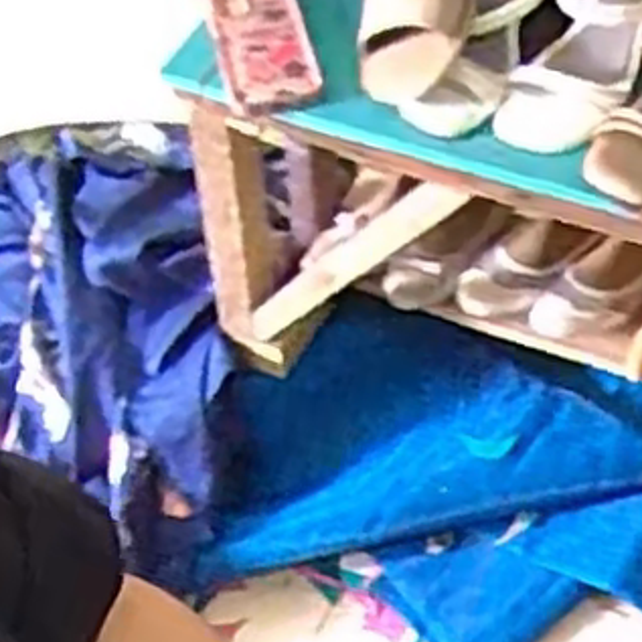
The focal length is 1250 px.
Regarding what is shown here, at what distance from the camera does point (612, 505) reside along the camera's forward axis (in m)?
1.44

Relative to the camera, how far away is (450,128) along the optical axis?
1057 mm

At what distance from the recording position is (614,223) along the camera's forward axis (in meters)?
0.99

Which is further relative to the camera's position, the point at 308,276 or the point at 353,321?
the point at 353,321

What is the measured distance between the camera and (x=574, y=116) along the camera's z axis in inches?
40.07

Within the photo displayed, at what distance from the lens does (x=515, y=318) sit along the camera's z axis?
4.540 feet

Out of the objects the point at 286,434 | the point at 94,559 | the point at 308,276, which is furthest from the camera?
the point at 286,434

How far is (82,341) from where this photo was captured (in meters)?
1.57

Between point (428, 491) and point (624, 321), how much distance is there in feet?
1.00

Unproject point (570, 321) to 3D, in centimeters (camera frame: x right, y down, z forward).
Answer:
(27.2, 0.0, 135.8)

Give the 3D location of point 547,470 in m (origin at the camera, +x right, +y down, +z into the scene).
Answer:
(0.265, 0.175, 1.450)

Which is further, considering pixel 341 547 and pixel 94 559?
pixel 341 547

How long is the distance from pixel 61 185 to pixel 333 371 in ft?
1.51

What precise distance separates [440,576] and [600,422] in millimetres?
262

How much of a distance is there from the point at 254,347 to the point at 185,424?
0.462ft

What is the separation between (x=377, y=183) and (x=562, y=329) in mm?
309

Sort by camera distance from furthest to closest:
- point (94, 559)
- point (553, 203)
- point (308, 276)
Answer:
point (308, 276)
point (553, 203)
point (94, 559)

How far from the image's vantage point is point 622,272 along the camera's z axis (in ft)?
4.38

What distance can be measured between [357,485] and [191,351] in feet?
0.83

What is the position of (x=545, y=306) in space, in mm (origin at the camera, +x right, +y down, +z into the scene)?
(247, -16, 1372)

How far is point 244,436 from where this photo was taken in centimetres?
153.2

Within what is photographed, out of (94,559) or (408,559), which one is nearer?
(94,559)

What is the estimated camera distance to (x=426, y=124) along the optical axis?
41.86 inches
